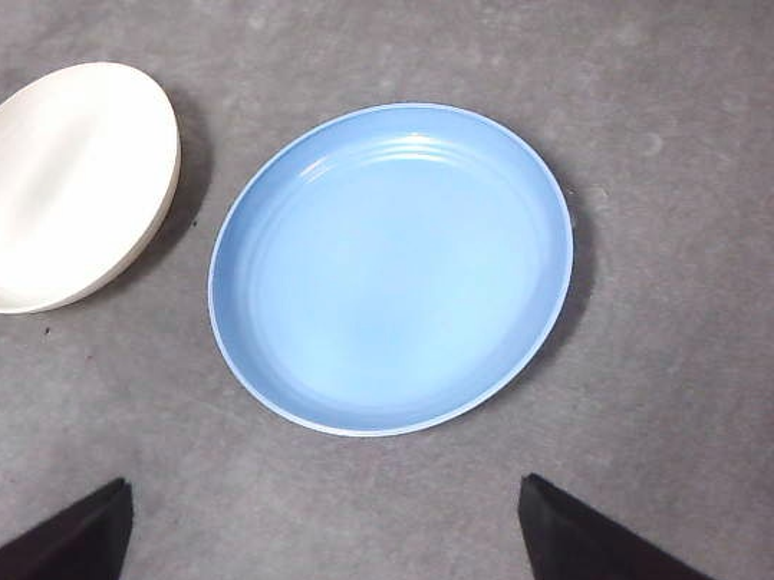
How far does the blue plate at (x=389, y=272) sit to either side of the jaws? Answer in cm.

right by 3.6 centimetres

fingertips—the white plate at (x=58, y=190) distance? Answer in cm.

42.4 centimetres

how far away is the blue plate at (x=389, y=272) from the camera in this shot
Answer in cm.

36.8 centimetres

